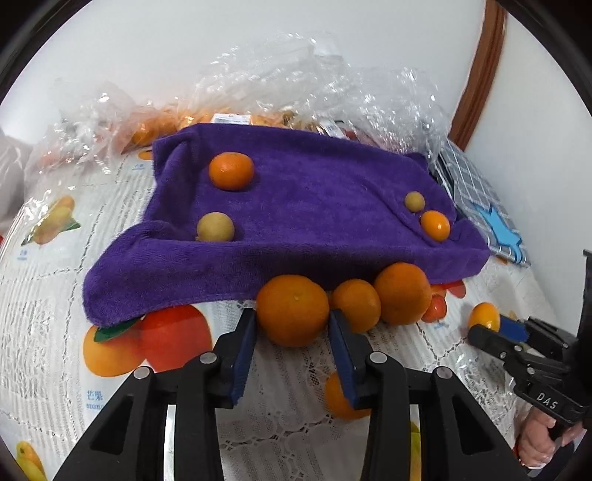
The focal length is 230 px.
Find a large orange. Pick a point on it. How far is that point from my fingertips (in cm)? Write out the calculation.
Where the fingertips would meet: pixel (291, 315), depth ≈ 13.1 cm
Large orange: pixel (292, 306), depth ≈ 10.7 cm
Ahead = object depth − fingertip depth = 10.7 − 13.1 = -2.4 cm
Right of the fingertips ≈ 0.1 cm
Down from the fingertips ≈ -1.1 cm
Distance = √(ahead² + right² + down²) = √((-2.4)² + 0.1² + (-1.1)²) = 2.6 cm
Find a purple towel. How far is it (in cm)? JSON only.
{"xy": [321, 211], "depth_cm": 20.8}
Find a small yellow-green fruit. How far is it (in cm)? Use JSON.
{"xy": [214, 228], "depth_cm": 14.1}
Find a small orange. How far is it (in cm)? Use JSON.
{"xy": [231, 171], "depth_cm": 18.3}
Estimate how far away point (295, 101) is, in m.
0.316
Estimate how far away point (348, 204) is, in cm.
22.7
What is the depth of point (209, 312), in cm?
12.7
